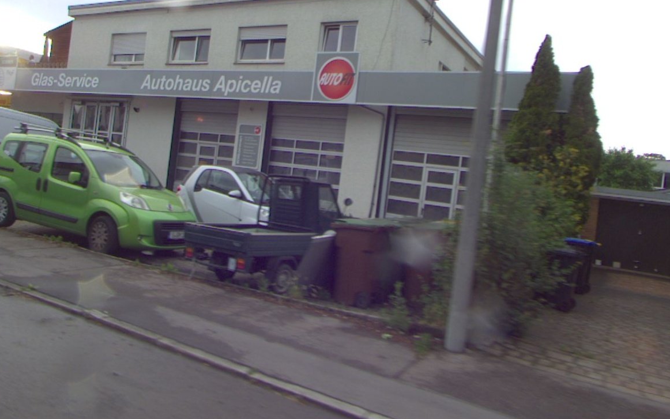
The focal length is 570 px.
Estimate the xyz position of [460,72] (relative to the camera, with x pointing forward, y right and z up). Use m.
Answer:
(15.11, 3.27, 3.47)

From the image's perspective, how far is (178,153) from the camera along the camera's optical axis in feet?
68.9

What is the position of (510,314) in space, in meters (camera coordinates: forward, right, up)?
(6.64, 1.95, -1.13)

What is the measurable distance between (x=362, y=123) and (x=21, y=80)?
15974 millimetres

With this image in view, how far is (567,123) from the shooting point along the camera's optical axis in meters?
14.0

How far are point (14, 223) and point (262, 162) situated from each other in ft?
32.6

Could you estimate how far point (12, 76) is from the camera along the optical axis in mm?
23625

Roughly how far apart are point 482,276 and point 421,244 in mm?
1356

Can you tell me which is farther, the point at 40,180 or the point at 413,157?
the point at 413,157

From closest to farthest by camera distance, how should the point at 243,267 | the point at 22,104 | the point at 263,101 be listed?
the point at 243,267 → the point at 263,101 → the point at 22,104

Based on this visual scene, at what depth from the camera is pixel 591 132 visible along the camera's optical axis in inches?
528

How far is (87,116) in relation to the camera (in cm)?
2307

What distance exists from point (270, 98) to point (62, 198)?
9.66 metres

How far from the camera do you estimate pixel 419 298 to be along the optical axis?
7575mm

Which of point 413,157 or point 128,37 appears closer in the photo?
point 413,157

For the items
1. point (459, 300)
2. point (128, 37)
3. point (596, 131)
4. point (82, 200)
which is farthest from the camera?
point (128, 37)

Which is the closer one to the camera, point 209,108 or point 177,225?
point 177,225

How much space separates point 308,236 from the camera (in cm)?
836

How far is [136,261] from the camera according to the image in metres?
8.63

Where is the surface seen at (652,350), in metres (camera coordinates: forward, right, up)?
(7.35, 3.84, -1.63)

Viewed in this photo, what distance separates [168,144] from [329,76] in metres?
7.47

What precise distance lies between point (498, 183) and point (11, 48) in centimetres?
2917

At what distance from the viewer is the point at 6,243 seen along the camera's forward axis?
27.5ft
